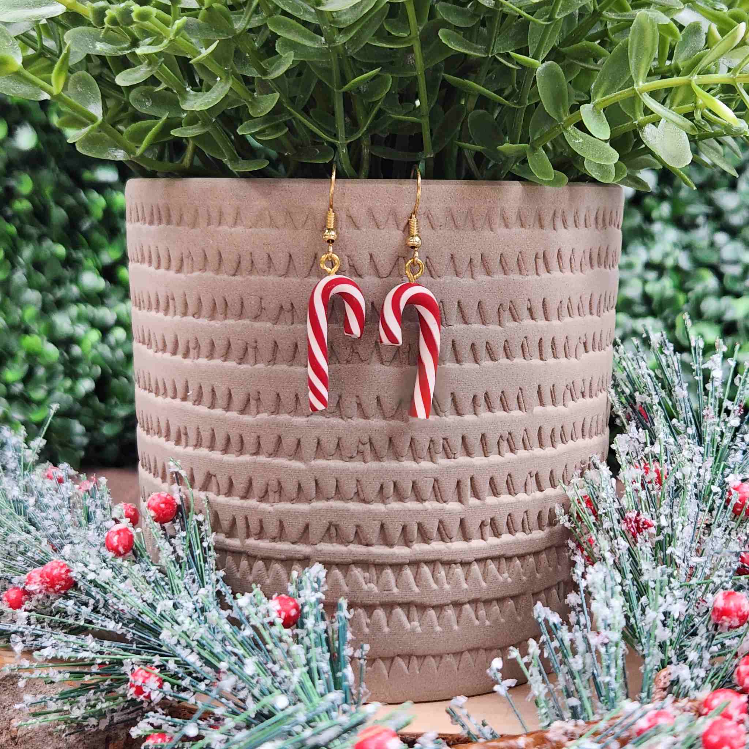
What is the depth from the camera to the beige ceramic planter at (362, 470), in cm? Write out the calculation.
Edge pixels: (372, 181), (375, 700)
True size parallel to the image plane: about 11.5 cm
Size in the image = sqrt((375 - 372)^2 + (700 - 181)^2) = 519 px
Focal length: about 2010 px
Distance = focal length * true size / size in the image = 2010 * 11.5 / 519 = 44.5 cm
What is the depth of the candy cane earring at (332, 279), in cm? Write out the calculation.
Edge pixels: (333, 173), (312, 411)
True size parallel to the image plane: about 5.1 cm
Size in the image = sqrt((333 - 312)^2 + (411 - 173)^2) = 239 px
Distance = focal length * true size / size in the image = 2010 * 5.1 / 239 = 42.9 cm
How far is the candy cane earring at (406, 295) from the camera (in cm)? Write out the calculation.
Edge pixels: (419, 172), (417, 418)
True size parallel to the image plane: about 5.3 cm
Size in the image = sqrt((419 - 417)^2 + (418 - 172)^2) = 246 px
Distance = focal length * true size / size in the image = 2010 * 5.3 / 246 = 43.3 cm
